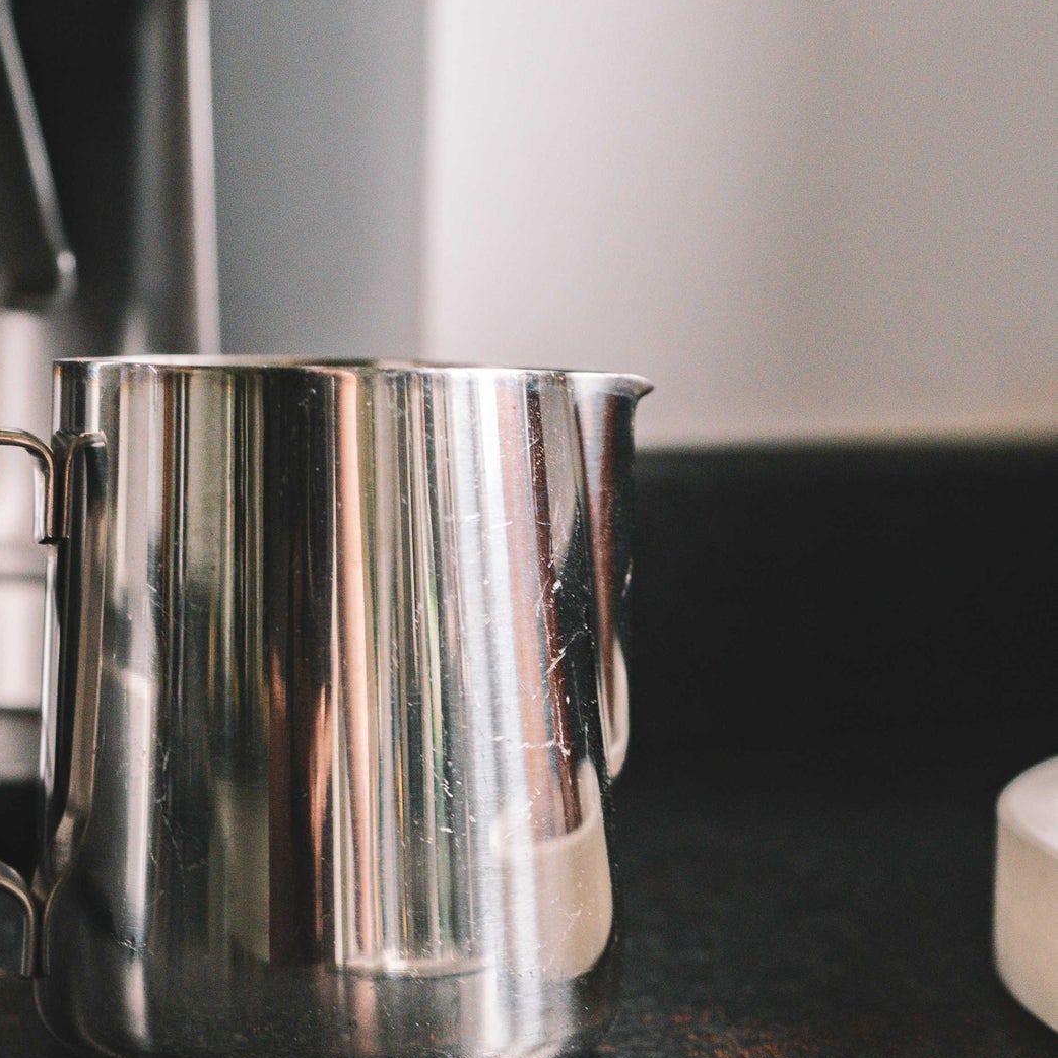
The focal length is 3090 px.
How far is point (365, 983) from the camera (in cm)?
38.9
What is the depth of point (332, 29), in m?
0.616
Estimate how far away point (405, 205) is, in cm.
62.9
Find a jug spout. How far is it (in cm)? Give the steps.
Position in the image: (610, 530)
Edge pixels: (605, 372), (618, 773)
Size in pixels = √((618 - 605)² + (773 - 372)²) = 401 px
Physical size ≈ 5.4 cm
Depth = focal length · physical size / size in pixels = 3090 · 5.4 / 401 = 41.6 cm
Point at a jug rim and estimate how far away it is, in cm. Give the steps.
Position in the image: (373, 364)
Edge pixels: (56, 358), (650, 381)
Size in pixels = √((650 - 56)² + (381 - 358)²) = 594 px
Physical size ≈ 8.0 cm
Depth = focal length · physical size / size in pixels = 3090 · 8.0 / 594 = 41.6 cm
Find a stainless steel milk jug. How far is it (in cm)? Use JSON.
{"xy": [318, 713], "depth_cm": 39.0}
